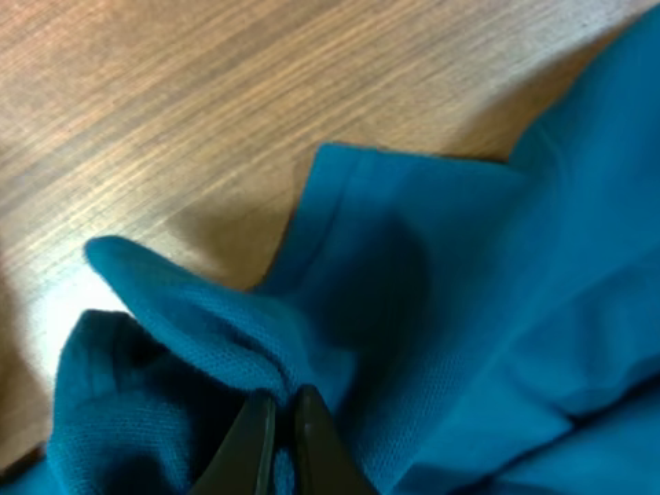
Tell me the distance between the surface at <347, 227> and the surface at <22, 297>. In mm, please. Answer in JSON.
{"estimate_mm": 166}
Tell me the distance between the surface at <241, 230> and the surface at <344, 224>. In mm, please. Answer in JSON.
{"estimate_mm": 50}
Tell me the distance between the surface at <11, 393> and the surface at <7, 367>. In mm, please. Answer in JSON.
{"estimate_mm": 14}
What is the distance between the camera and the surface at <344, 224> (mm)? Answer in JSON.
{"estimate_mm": 214}
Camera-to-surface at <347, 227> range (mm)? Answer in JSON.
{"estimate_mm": 214}
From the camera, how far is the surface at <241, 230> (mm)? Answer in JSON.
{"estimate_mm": 217}
